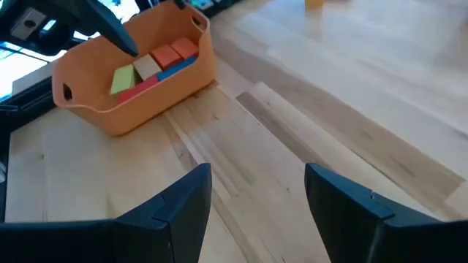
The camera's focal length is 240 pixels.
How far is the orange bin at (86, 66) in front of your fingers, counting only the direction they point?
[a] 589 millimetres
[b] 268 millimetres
[b] 268 millimetres
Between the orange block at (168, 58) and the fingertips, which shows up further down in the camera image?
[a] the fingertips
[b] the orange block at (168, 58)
[a] the fingertips
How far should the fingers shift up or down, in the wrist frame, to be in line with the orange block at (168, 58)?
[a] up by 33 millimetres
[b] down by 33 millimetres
[a] up by 33 millimetres
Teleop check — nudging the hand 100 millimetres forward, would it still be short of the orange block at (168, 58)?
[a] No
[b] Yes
[b] Yes
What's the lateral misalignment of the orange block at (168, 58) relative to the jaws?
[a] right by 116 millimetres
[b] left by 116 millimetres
[b] left by 116 millimetres
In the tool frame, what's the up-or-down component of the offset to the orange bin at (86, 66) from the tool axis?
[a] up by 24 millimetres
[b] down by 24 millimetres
[a] up by 24 millimetres
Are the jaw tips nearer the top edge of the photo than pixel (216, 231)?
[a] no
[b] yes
[b] yes
